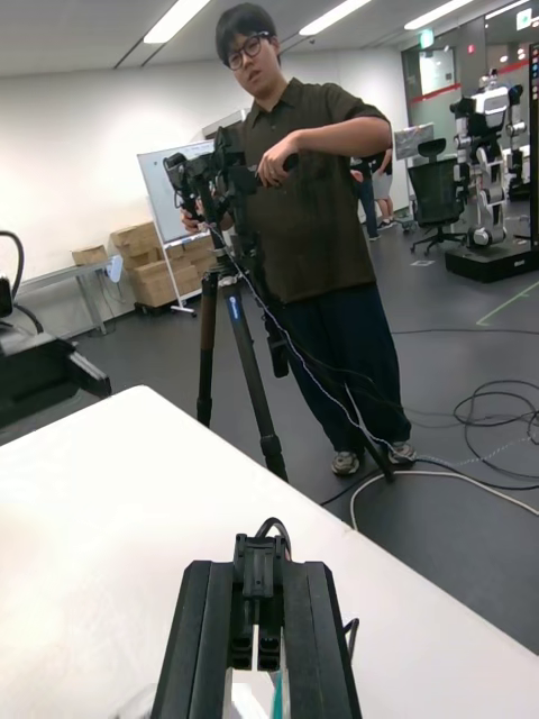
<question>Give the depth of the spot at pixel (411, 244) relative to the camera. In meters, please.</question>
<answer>5.568 m</answer>
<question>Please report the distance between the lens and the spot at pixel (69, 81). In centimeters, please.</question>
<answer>435.0 cm</answer>
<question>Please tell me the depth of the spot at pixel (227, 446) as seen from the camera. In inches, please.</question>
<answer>35.6 in</answer>
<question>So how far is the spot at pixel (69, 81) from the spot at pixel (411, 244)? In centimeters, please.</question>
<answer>421.0 cm</answer>
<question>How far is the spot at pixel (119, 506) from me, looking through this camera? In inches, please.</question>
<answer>31.3 in</answer>
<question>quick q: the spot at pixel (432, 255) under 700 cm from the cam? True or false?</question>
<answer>true</answer>
